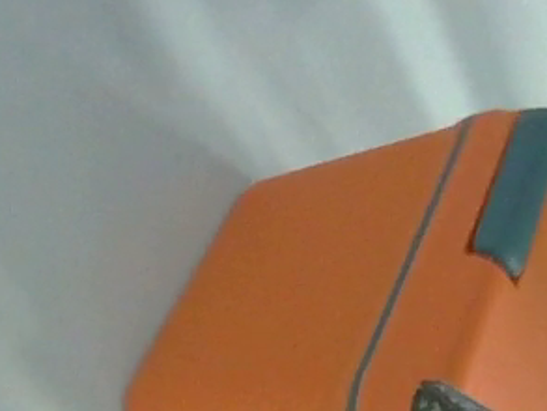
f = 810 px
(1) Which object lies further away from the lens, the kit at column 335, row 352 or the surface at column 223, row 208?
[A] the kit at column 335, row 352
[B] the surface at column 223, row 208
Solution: B
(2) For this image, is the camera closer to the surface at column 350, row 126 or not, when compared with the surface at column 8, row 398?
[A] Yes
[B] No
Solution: B
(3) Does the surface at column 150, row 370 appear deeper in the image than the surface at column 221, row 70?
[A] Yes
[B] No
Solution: B
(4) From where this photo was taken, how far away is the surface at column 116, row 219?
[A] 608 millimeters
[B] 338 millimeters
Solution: B
